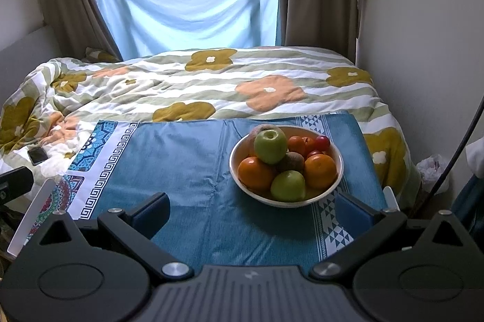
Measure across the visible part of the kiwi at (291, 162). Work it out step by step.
Real size ≈ 4.2 cm
Endpoints: (279, 162), (304, 162)
Size in the image = 304 - 279 = 25 px
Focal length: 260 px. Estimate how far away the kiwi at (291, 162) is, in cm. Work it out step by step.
Distance = focal length * real size / size in the image = 260 * 4.2 / 25 = 43.7 cm
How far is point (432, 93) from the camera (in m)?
0.841
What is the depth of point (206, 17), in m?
1.653
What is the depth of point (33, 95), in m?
0.905
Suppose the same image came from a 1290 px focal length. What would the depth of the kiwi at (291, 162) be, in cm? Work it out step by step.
Distance = focal length * real size / size in the image = 1290 * 4.2 / 25 = 216.7 cm
